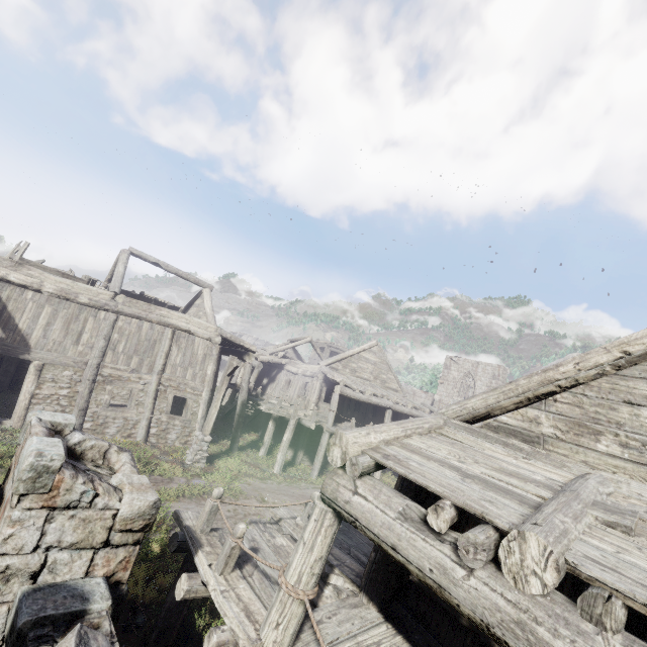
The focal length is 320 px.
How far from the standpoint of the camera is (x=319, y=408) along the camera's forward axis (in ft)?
67.2

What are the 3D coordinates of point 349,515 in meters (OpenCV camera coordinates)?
(0.30, 2.21, 3.74)

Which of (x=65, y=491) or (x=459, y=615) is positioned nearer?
(x=65, y=491)

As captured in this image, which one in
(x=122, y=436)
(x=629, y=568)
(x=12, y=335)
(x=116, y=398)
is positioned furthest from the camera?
(x=116, y=398)

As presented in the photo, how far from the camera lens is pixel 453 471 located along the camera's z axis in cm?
383

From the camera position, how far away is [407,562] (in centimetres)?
312

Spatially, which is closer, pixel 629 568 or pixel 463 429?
pixel 629 568

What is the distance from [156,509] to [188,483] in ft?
28.5

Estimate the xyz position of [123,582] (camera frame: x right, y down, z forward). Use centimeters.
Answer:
(-233, 302, 377)

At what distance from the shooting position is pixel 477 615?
2.60 m

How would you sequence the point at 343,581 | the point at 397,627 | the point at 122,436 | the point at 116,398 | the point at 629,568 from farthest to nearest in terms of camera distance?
1. the point at 116,398
2. the point at 122,436
3. the point at 343,581
4. the point at 397,627
5. the point at 629,568

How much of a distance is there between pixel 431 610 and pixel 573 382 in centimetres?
390

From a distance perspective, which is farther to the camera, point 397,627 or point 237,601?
point 397,627

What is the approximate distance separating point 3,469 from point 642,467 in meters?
13.6

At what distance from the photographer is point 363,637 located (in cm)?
450

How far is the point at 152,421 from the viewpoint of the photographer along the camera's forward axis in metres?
14.5

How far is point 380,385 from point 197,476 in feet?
48.4

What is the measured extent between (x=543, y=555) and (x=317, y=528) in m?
2.47

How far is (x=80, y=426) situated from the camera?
12797mm

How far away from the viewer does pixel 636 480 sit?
3955mm

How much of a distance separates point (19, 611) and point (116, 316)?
1280 centimetres

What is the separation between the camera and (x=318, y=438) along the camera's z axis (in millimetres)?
20188

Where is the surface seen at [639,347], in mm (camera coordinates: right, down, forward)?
(4089, 308, 4188)
